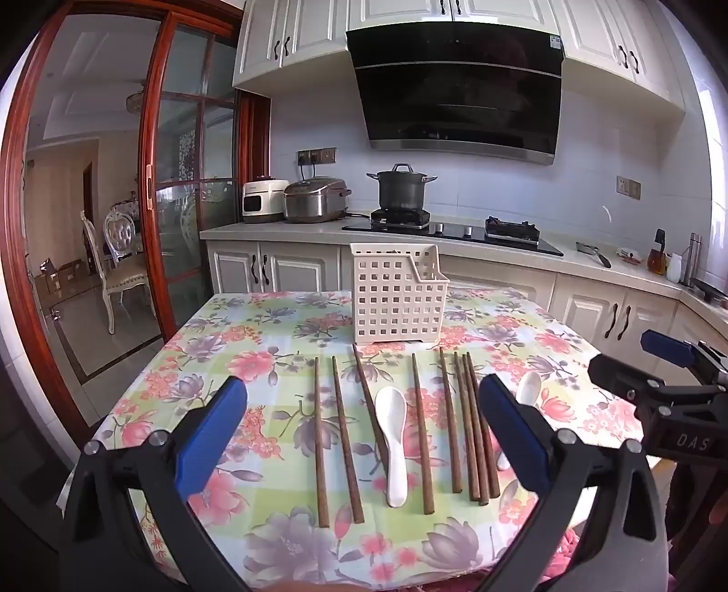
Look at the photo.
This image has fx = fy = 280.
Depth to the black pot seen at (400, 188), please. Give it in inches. around 41 inches
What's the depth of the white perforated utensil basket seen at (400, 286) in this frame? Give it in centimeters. around 41 centimeters
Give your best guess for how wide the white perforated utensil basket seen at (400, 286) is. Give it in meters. around 0.14 meters
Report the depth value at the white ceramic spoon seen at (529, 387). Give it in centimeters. around 31 centimeters
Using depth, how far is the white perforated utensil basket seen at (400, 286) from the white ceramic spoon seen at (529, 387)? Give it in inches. around 9 inches
